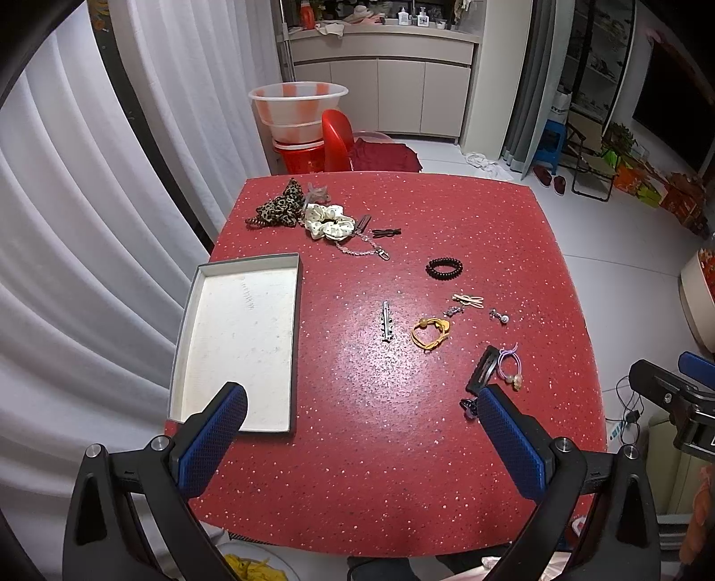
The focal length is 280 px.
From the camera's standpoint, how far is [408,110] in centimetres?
145.1

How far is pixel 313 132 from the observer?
107.8 cm

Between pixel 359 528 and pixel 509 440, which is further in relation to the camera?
pixel 359 528

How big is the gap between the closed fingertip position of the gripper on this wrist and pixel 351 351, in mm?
274

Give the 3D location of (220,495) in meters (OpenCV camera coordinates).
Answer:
(-0.204, 0.280, 0.296)

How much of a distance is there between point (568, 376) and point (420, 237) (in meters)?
0.373

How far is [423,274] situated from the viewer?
46.3cm

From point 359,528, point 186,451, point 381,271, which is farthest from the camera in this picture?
point 381,271

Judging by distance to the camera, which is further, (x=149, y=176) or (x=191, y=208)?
(x=191, y=208)

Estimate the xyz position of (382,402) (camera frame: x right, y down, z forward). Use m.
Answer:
(0.031, 0.134, 0.366)

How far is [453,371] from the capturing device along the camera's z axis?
38.0 centimetres

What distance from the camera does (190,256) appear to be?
0.649m

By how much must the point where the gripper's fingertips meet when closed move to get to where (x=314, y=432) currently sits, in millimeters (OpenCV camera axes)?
(-62, 140, 217)

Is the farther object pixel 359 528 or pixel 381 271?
pixel 381 271

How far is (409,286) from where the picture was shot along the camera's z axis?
45.2cm

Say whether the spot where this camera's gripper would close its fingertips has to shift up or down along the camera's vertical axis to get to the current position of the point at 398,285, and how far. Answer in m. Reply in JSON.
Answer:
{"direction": "up", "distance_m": 0.067}

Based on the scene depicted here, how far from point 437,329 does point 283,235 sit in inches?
13.48

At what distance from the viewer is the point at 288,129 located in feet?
3.386

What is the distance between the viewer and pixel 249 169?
95.2 cm

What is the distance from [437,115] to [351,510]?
6.553ft

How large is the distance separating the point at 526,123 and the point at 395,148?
0.948 m

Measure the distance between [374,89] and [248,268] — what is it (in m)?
1.560

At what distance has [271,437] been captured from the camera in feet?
1.132

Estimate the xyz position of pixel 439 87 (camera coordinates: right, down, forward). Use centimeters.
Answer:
(49.8, -135.0, 126.9)

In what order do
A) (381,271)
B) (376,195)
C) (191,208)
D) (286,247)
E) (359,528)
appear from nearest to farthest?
1. (359,528)
2. (381,271)
3. (286,247)
4. (376,195)
5. (191,208)

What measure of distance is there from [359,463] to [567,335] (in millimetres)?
411

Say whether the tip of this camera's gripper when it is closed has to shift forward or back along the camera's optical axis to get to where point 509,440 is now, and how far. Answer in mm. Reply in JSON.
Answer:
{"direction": "back", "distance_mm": 53}
